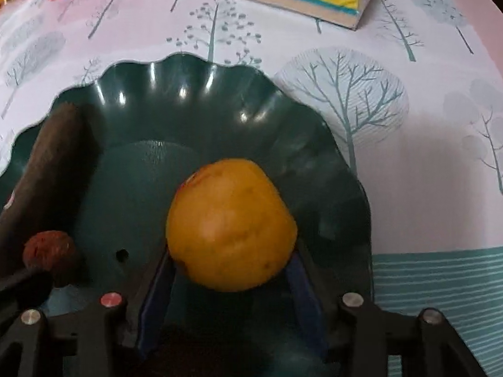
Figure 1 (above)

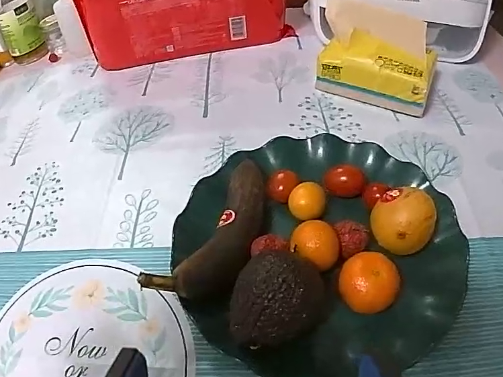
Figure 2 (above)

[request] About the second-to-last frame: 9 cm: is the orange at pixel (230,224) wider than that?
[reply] no
